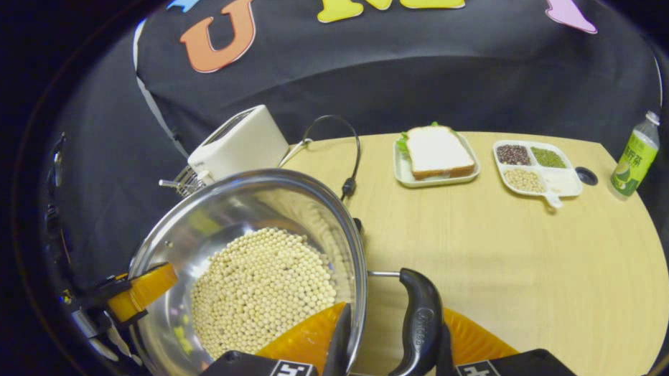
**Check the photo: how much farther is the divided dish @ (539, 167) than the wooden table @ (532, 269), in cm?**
9.2

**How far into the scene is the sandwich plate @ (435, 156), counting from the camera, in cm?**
35.9

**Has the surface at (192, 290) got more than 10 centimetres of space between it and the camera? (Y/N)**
Y

